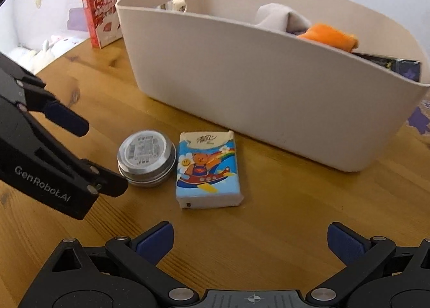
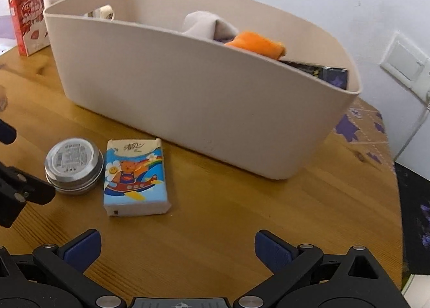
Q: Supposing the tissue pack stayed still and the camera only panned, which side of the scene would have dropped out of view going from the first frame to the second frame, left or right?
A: left
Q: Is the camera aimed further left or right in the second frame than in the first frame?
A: right
